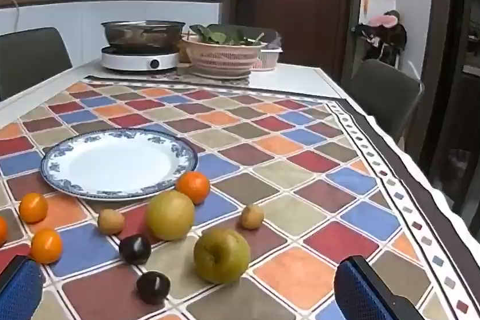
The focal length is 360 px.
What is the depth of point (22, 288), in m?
0.096
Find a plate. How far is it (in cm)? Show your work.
Location: (104, 164)
Endpoints: (41, 164), (196, 164)
Size in the image = 196 - 41 = 155 px
Physical size ≈ 21.4 cm
Distance = focal length × physical size / size in the image = 360 × 21.4 / 155 = 49.7 cm
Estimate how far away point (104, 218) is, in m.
0.347
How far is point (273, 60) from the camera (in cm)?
119.2
